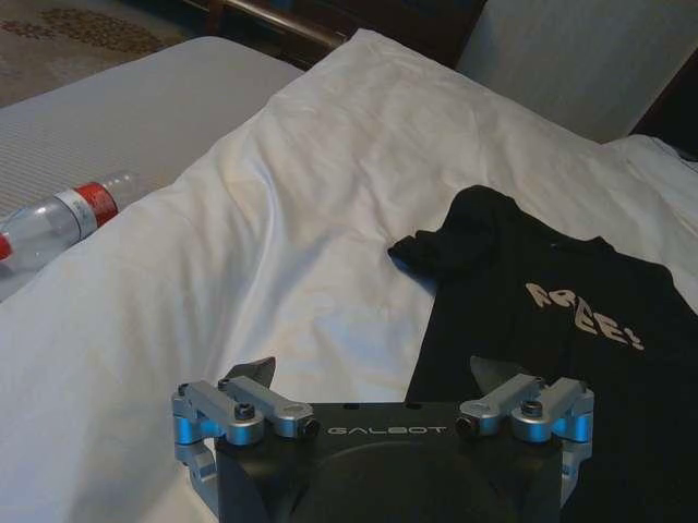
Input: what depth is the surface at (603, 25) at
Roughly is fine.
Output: 3.01 m.
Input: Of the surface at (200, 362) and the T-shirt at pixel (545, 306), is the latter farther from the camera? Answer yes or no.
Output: yes
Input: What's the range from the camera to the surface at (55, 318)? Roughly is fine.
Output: Approximately 0.28 m.
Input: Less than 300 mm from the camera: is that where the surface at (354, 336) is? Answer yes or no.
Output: no
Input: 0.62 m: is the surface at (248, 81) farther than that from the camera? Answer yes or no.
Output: yes
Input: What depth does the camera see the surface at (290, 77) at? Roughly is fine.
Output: It's 1.46 m away.
